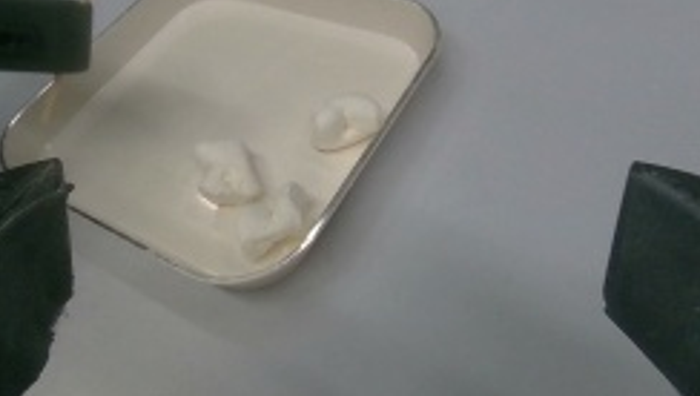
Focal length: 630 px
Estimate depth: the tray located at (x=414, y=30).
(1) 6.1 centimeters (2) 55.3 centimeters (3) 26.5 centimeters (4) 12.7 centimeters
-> 3
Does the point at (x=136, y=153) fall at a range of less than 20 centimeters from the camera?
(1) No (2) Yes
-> 1
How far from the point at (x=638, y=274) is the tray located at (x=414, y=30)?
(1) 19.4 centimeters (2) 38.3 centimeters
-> 1
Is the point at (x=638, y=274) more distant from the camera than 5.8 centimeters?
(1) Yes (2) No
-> 1
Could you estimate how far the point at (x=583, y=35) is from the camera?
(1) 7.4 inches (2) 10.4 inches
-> 2
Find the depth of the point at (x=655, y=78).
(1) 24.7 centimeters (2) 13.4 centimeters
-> 1
